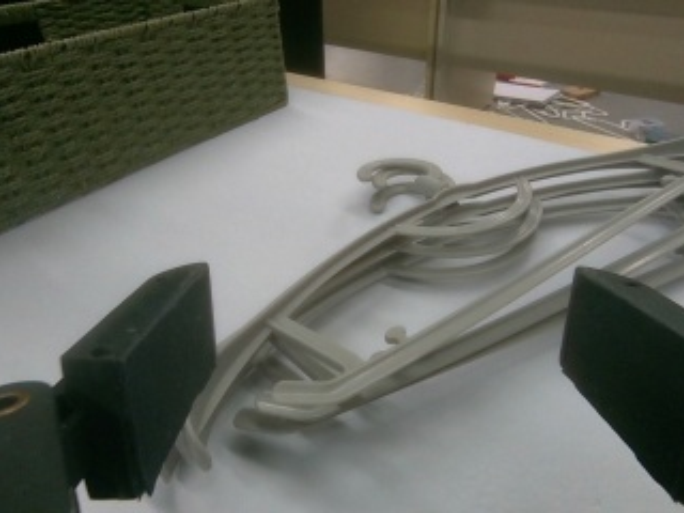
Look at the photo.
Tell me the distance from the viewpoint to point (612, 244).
About 31.3 centimeters.
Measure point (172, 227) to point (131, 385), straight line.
About 31.3 centimeters.
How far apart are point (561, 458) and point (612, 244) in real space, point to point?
About 17.3 centimeters.
